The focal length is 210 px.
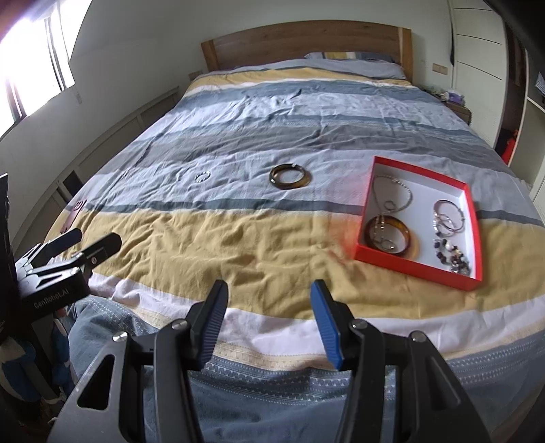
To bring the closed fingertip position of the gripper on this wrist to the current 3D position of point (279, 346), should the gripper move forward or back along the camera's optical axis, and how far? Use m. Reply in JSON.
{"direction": "forward", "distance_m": 0.081}

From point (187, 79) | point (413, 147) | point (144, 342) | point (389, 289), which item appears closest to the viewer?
point (144, 342)

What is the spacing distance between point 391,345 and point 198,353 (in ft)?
0.241

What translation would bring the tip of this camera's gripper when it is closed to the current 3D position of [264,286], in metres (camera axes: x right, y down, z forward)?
(-0.007, 0.036, 0.130)

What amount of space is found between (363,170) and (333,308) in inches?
14.40

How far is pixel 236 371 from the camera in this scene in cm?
18.7

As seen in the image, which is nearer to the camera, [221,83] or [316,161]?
[316,161]

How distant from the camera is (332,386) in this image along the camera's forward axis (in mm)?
166

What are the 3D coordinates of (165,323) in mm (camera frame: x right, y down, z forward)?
(-134, 121, 226)

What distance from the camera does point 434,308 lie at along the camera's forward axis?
18.9 centimetres

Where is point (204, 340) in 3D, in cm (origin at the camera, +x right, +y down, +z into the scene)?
(-2.5, 4.2, 6.9)

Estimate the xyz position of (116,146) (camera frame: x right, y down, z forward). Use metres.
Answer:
(-1.208, -0.655, 1.229)

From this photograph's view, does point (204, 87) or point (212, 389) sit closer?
point (212, 389)

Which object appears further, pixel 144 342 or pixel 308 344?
pixel 308 344

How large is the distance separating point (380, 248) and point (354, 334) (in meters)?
0.236

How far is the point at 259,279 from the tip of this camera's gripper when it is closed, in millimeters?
140

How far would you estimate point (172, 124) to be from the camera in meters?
0.839

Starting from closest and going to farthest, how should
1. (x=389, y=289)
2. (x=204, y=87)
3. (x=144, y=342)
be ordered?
(x=144, y=342) < (x=389, y=289) < (x=204, y=87)

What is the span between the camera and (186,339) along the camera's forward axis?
0.068 m

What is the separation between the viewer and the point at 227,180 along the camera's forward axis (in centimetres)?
42.9

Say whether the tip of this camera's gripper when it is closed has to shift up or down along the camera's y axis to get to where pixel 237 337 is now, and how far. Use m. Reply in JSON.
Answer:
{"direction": "down", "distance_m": 0.090}

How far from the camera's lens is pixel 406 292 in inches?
8.55

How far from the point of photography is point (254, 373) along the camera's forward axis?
184 mm

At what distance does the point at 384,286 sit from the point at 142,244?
1.342ft

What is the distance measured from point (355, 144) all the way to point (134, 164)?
710 mm

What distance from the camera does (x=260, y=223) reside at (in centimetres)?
32.9

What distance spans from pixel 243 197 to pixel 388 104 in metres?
0.761
